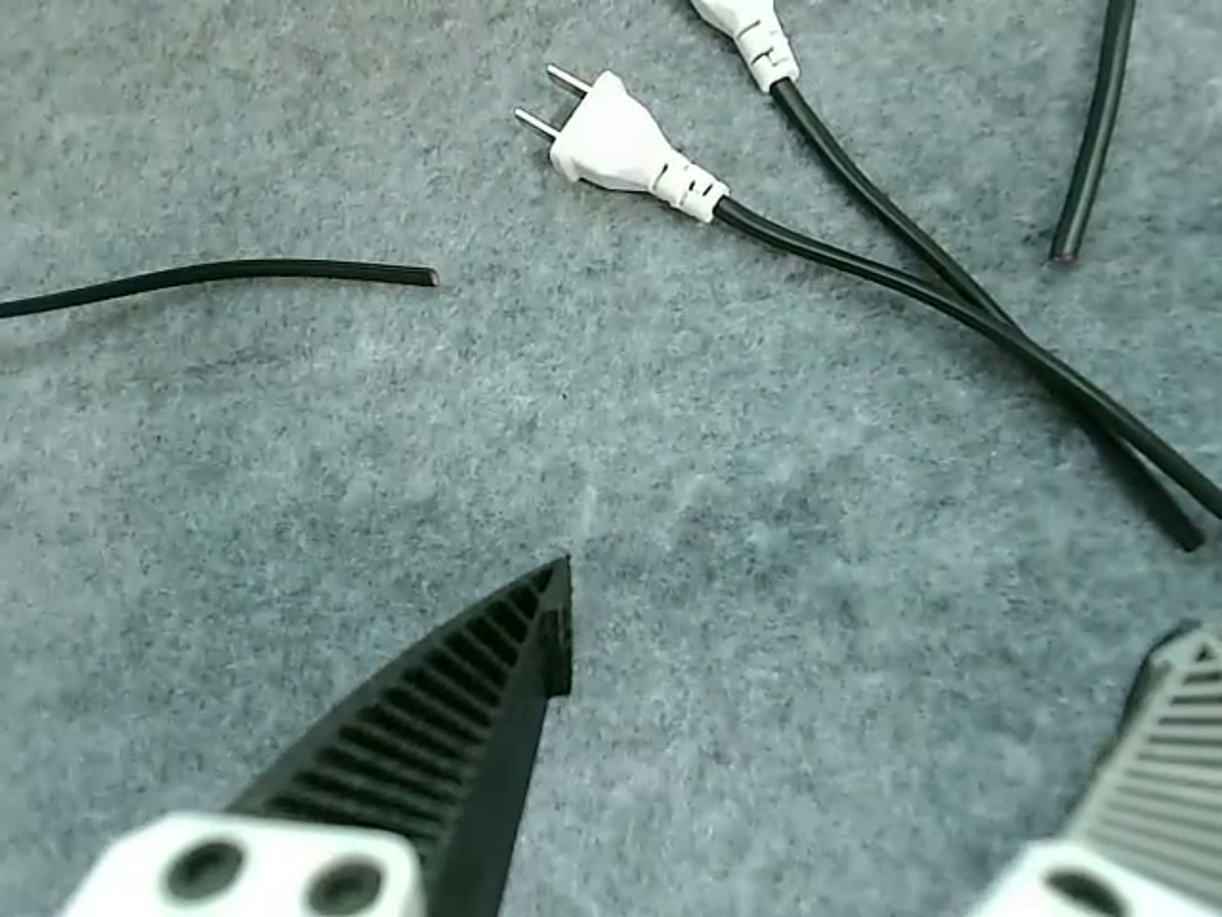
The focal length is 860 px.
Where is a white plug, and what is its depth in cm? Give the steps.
Position in the image: (613, 144)
Edge pixels: (590, 182), (654, 119)
Apparent span = √((654 − 590)² + (182 − 119)²) = 90 px
Real span ≈ 1.9 cm
Depth = focal length × real span / apparent span = 860 × 1.9 / 90 = 18.2 cm
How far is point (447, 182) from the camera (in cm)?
21.1
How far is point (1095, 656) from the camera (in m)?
0.162
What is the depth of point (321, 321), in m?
0.210
